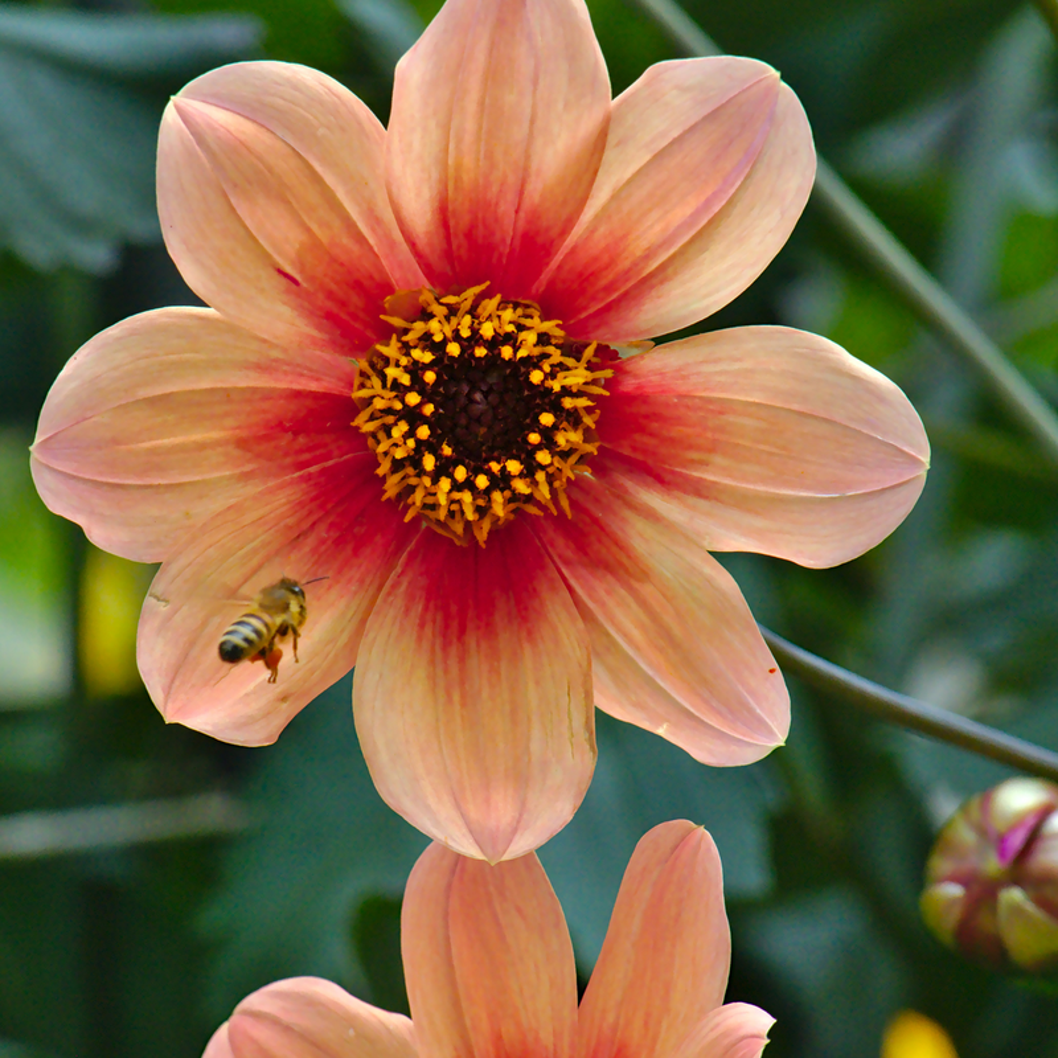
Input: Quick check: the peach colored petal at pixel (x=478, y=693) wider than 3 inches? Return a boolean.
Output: false
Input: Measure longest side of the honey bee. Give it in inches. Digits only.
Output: 0.5
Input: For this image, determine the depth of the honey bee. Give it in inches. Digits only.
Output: 8.3
